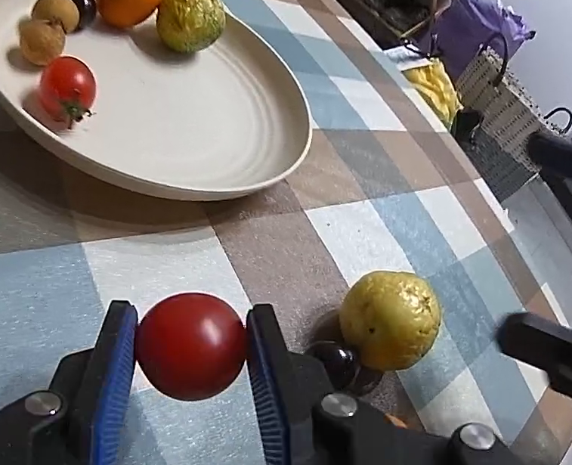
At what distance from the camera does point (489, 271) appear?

36.1 centimeters.

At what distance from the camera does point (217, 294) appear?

20.0 centimeters.

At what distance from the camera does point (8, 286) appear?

14.6 centimeters.

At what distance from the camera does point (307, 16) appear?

47.5 centimeters.

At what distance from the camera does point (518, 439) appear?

26.4 centimeters.

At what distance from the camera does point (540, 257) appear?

170.0 centimeters.

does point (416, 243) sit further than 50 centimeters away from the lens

No.

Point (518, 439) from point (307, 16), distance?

45.0 centimeters.

